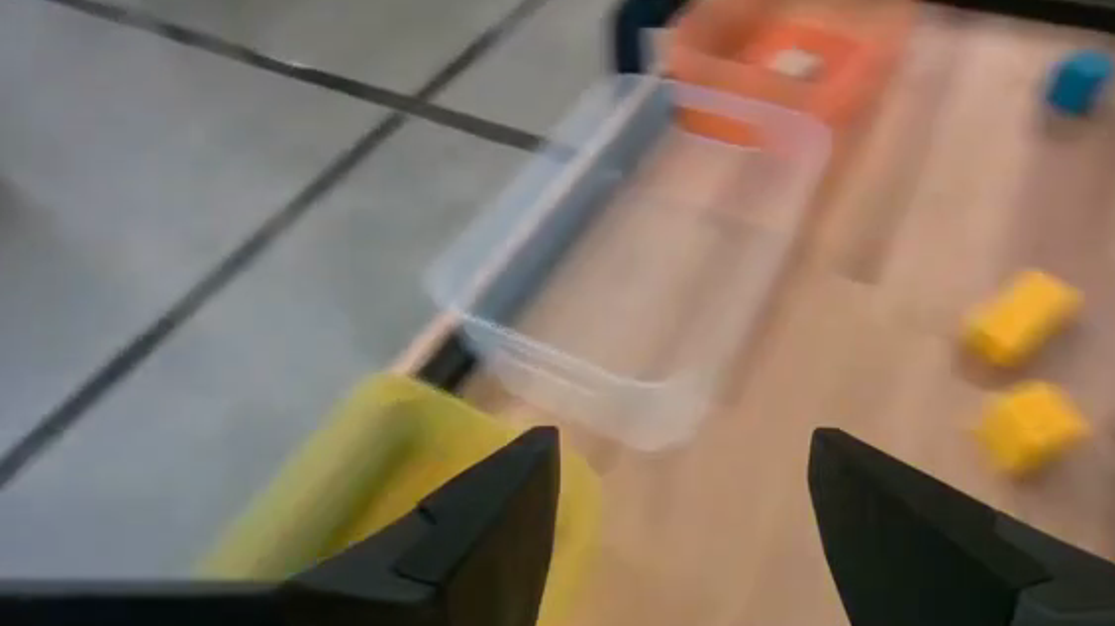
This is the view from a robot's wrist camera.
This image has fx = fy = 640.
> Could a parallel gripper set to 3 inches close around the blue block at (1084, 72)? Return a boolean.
True
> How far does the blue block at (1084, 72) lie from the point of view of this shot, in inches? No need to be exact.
17
